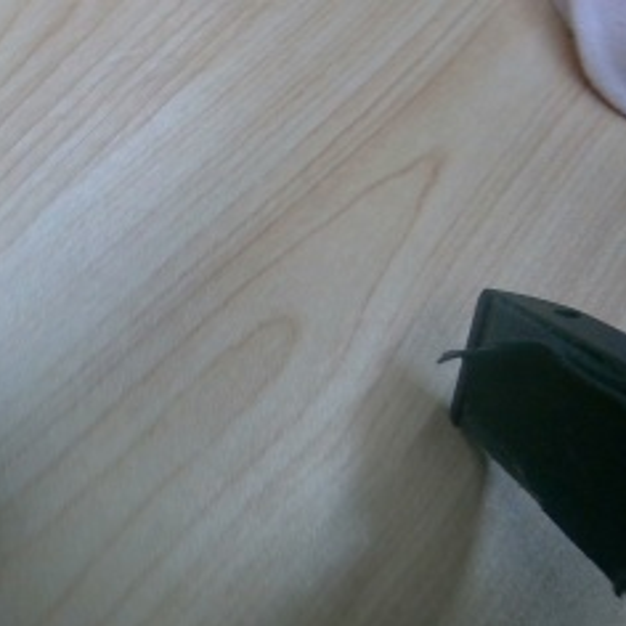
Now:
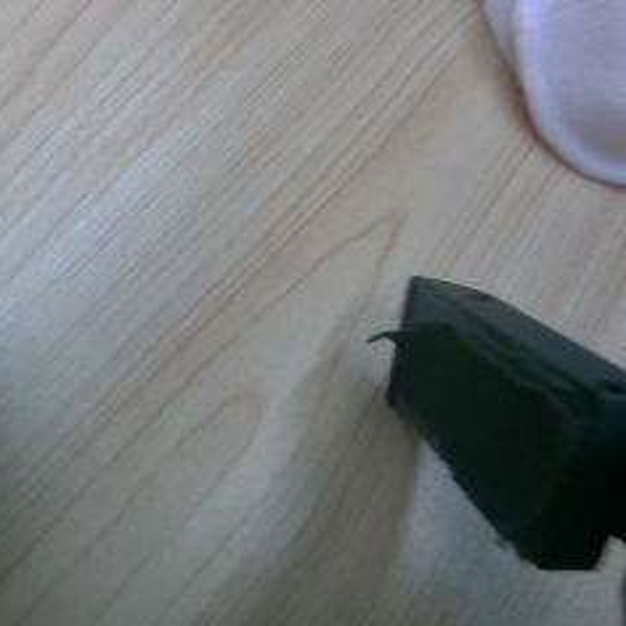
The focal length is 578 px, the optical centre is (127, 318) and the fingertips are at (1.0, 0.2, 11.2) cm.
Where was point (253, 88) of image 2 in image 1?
[296, 28]
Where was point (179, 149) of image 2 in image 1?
[219, 86]
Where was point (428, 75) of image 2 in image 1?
[475, 19]
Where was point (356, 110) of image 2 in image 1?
[400, 51]
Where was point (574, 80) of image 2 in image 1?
out of view
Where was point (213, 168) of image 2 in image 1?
[254, 104]
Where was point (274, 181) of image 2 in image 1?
[315, 118]
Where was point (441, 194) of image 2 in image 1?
[484, 136]
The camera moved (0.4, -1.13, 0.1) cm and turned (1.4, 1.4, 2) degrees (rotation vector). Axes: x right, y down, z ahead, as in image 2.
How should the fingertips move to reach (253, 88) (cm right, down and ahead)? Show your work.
Same point in image 1: (296, 28)
Lens distortion: small
With the camera's turn undone = (296, 28) rotated by (-1.4, -1.4, -2) degrees = (269, 42)
Shift in y = 42 - 88 = -46 px
Pixels from centre = 42 - 318 = -276 px
Depth = (focal length × move down - pixels from centre × move ahead) / shift = (578 × (-1.13) - (-276) × 0.1) / (-46) = (-653.14 - (-27.6)) / (-46) = -625.54 / (-46) = 13.6 cm
Right of the camera = (x - centre x) × depth / focal length = (253 - 127) × 13.6 / 578 = 3.0 cm
Down from the camera = (y - centre y) × depth / focal length = (88 - 318) × 13.6 / 578 = -5.4 cm
Offset = (right, down, depth) - fingertips = (3.0, -5.4, 13.6) - (1.0, 0.2, 11.2) = (2.0, -5.6, 2.4) cm
Between the fingers? no
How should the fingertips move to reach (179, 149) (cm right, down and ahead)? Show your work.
Same point in image 1: (219, 86)
Lens distortion: small
With the camera's turn undone = (219, 86) rotated by (-1.4, -1.4, -2) degrees = (196, 100)
Shift in y = 100 - 149 = -49 px
Pixels from centre = 100 - 318 = -218 px
Depth = (focal length × move down - pixels from centre × move ahead) / shift = (578 × (-1.13) - (-218) × 0.1) / (-49) = (-653.14 - (-21.8)) / (-49) = -631.34 / (-49) = 12.9 cm
Right of the camera = (x - centre x) × depth / focal length = (179 - 127) × 12.9 / 578 = 1.2 cm
Down from the camera = (y - centre y) × depth / focal length = (149 - 318) × 12.9 / 578 = -3.8 cm
Offset = (right, down, depth) - fingertips = (1.2, -3.8, 12.9) - (1.0, 0.2, 11.2) = (0.2, -4.0, 1.7) cm
Between the fingers? no
